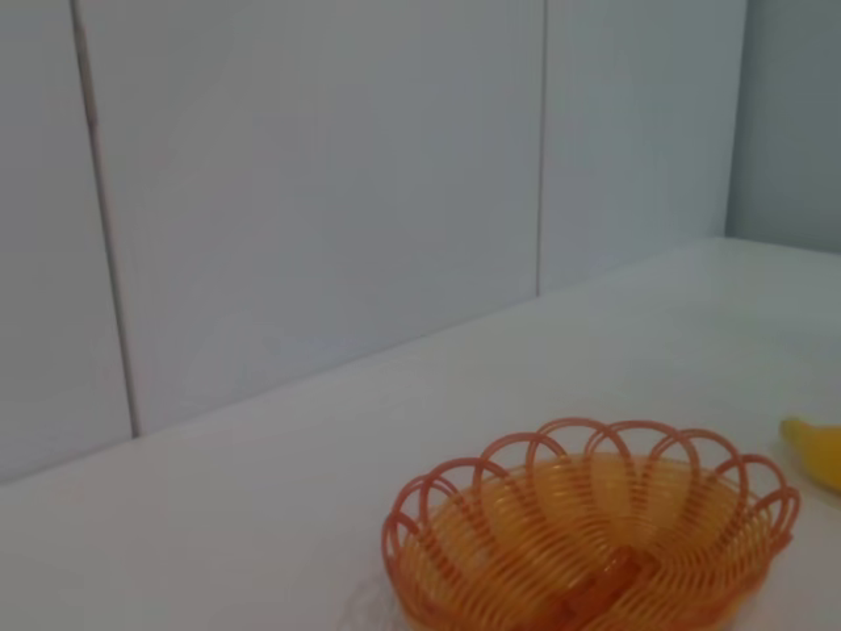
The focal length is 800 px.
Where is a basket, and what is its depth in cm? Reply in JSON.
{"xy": [591, 539], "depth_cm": 34.9}
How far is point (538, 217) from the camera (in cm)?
69.8
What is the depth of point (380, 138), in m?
0.54
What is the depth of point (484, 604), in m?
0.31
